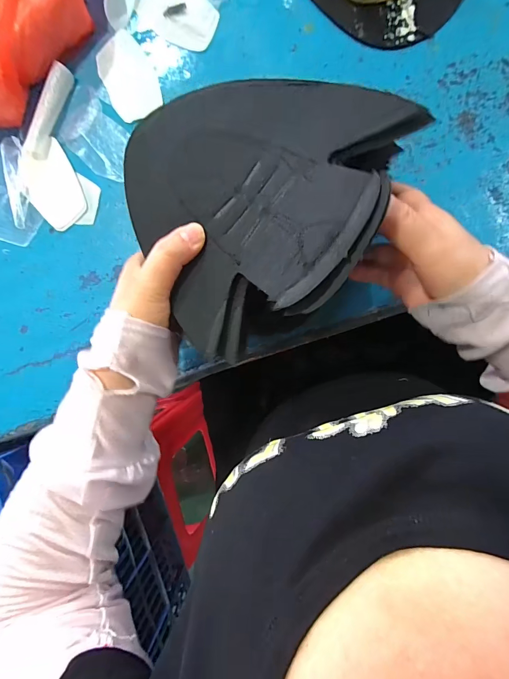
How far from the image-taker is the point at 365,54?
0.33 m

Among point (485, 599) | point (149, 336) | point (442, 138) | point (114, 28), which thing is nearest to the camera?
point (485, 599)

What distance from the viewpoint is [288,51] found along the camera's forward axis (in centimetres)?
33.9

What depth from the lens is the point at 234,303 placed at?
9.39 inches

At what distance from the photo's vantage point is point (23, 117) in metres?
0.36

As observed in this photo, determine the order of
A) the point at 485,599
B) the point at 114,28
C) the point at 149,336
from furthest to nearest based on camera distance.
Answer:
the point at 114,28 > the point at 149,336 > the point at 485,599

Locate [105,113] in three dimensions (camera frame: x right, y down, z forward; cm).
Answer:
(-15.8, -24.0, 35.9)

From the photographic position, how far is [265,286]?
0.22 metres

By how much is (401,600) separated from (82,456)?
0.20 m

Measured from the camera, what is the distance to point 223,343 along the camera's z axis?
0.24 metres

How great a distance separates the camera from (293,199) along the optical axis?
22.0 centimetres

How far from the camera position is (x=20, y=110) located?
1.167ft

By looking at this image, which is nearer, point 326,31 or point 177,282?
point 177,282

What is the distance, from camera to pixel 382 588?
16.2 cm

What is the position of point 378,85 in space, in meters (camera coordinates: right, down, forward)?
(0.121, -0.247, 0.329)

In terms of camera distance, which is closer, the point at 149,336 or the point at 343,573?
the point at 343,573

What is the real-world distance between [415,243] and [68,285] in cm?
34.2

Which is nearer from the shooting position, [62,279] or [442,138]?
[442,138]

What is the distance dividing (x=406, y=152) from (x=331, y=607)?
36.5 cm

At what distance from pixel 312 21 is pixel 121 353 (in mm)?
369

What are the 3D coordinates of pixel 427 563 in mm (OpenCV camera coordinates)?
(84, 109, 165)

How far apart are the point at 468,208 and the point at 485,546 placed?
0.29 metres

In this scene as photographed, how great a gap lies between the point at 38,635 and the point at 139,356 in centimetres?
18.4
